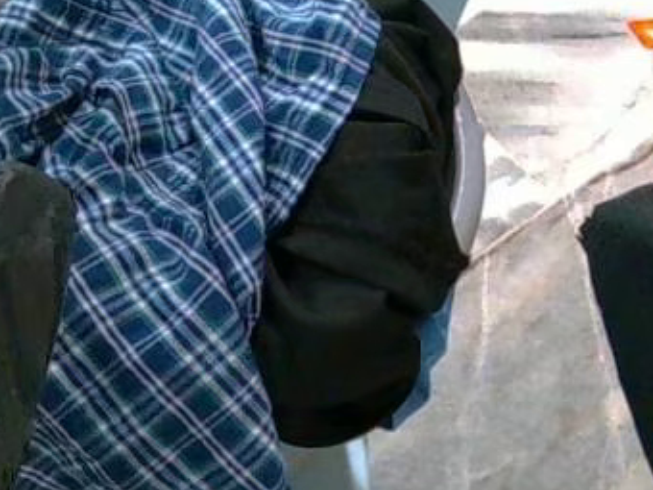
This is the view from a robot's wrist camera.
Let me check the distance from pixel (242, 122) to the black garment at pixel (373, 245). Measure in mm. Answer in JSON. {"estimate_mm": 71}
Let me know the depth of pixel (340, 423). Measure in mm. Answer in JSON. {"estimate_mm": 299}
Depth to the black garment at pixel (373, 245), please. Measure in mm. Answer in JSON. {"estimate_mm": 286}
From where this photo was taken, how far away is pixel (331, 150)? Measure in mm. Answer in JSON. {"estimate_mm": 295}
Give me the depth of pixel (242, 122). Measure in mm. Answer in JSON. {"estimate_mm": 302}
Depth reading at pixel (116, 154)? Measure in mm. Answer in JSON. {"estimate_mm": 310}
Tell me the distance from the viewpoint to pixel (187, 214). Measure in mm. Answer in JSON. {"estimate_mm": 294}
